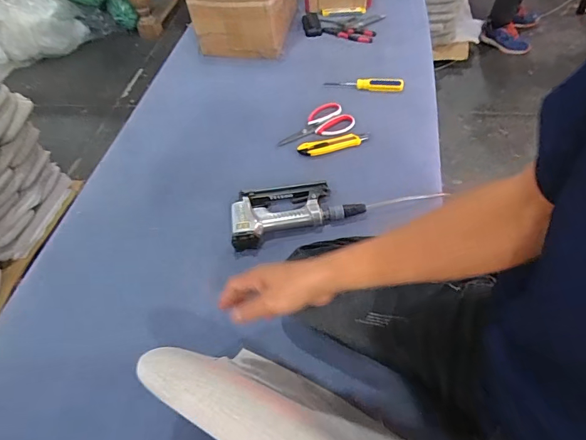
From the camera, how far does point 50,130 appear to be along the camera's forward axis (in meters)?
2.085

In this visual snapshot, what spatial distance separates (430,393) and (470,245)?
245mm

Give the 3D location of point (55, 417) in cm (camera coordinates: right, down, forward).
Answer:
(-34.4, 28.4, 58.4)

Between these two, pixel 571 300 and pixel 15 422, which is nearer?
pixel 571 300

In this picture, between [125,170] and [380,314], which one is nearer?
[380,314]

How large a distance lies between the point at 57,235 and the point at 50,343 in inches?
9.79

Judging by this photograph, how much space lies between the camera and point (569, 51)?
226.9 cm

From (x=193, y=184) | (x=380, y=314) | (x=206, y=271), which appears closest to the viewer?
(x=380, y=314)

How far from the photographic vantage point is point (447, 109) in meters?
2.229

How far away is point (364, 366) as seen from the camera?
0.604 meters

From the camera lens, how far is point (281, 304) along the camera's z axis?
45.0 centimetres

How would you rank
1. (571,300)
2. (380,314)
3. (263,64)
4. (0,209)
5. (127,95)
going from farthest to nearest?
(127,95) → (0,209) → (263,64) → (380,314) → (571,300)

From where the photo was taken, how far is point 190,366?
43.3cm

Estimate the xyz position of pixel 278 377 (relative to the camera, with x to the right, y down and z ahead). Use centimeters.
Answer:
(-2.1, 22.9, 59.3)

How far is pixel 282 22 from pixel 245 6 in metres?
0.121

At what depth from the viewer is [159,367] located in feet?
1.400

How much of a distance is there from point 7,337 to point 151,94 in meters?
0.670

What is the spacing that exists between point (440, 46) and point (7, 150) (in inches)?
83.68

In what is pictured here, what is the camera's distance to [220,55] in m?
1.169

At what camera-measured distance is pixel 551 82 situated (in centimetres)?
207.8

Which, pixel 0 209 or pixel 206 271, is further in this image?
pixel 0 209

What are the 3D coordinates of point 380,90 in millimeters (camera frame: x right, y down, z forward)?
(218, -325, 1006)

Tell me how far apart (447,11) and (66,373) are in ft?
7.453
